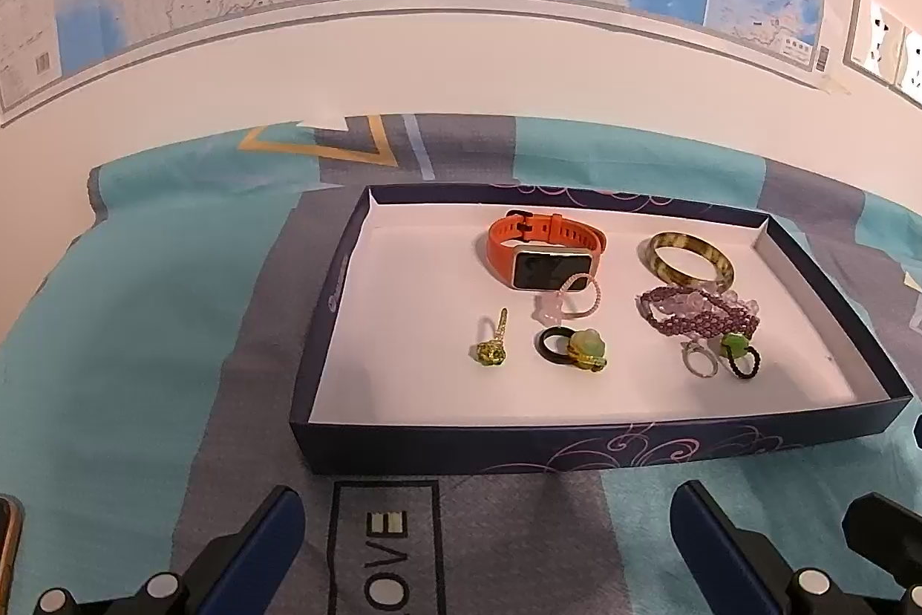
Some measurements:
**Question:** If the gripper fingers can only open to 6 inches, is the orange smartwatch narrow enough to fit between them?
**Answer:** Yes

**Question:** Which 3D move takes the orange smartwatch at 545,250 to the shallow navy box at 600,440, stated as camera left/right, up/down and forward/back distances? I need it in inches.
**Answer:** 0.3 right, 3.3 down and 3.1 back

